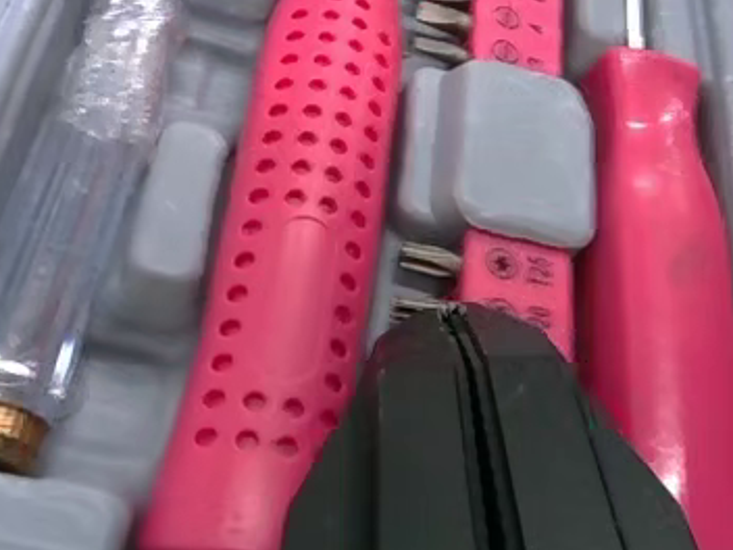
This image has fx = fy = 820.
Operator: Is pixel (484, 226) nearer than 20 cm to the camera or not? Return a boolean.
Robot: true
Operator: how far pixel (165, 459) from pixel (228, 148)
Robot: 4.4 cm
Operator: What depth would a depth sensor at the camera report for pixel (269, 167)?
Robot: 10.7 cm
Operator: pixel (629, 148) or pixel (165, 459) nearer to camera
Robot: pixel (165, 459)
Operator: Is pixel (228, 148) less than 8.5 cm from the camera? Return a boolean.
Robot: false
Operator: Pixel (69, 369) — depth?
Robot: 9.6 cm
